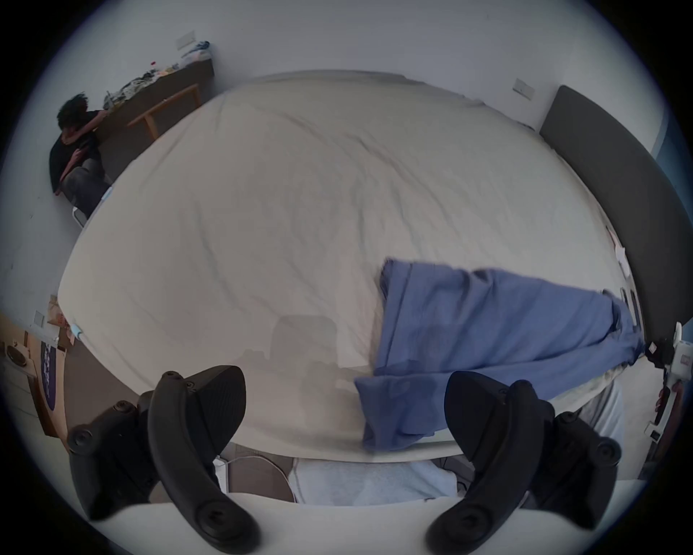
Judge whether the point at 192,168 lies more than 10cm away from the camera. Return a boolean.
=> true
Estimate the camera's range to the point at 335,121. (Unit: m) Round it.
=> 0.35
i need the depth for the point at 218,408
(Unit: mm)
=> 63
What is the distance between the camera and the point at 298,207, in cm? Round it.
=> 23
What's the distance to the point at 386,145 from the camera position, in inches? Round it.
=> 12
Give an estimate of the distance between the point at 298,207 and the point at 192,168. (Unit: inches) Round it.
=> 11
